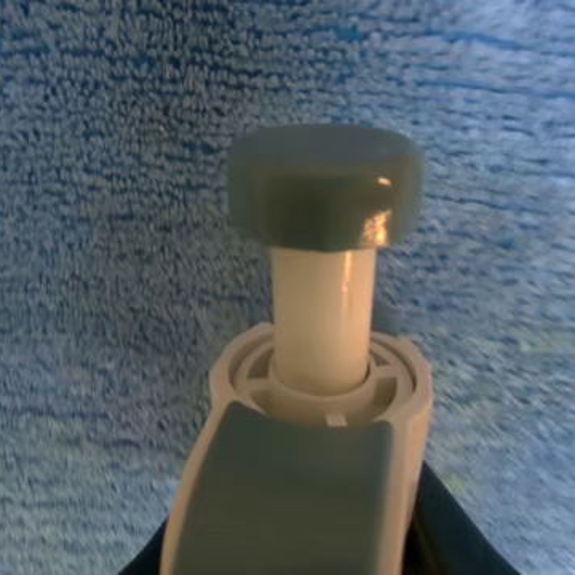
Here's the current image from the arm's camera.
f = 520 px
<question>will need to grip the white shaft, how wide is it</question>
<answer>I'd say 0.014 meters.</answer>
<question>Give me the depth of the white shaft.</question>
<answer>Maybe 0.073 meters.</answer>
